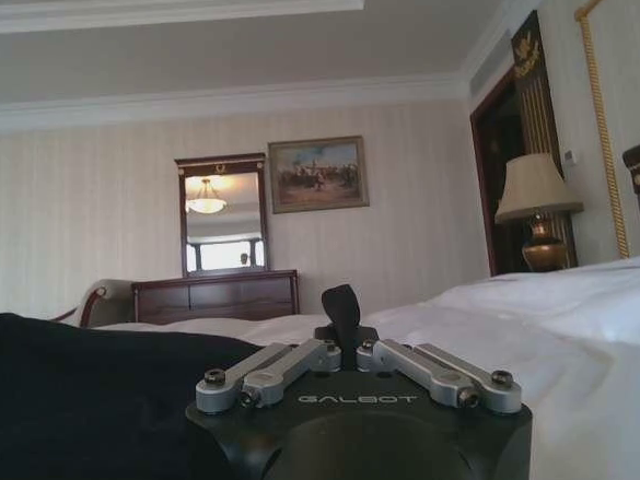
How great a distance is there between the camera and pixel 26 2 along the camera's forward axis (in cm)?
261.0

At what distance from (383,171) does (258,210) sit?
109.5cm

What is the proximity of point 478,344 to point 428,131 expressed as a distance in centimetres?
344.4

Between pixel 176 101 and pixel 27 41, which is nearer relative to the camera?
pixel 27 41

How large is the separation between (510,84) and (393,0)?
99.8 centimetres

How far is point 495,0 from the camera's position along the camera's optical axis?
2777 millimetres

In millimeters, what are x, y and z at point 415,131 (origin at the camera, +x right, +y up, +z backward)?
(818, 931, -3666)

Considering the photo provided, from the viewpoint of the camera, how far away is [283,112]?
12.056ft

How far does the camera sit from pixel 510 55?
9.462 feet

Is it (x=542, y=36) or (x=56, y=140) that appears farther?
(x=56, y=140)

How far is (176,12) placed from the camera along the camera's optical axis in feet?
8.834

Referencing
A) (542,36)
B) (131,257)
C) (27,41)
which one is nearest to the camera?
(542,36)

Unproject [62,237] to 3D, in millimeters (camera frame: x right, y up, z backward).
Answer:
(-2109, 18, -3505)

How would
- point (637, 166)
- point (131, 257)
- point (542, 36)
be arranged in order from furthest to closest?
1. point (131, 257)
2. point (542, 36)
3. point (637, 166)

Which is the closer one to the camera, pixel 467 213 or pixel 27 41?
pixel 27 41

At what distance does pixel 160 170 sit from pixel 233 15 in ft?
4.782

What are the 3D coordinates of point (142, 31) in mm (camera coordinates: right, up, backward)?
(-1159, 1368, -2777)

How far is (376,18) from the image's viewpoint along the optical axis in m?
2.868

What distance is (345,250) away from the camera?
352.2cm

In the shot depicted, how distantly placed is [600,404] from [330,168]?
11.317 ft

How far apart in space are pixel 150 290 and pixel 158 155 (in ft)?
4.085

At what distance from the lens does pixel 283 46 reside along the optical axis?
308.8 centimetres

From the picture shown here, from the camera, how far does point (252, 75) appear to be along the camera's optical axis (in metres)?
3.464
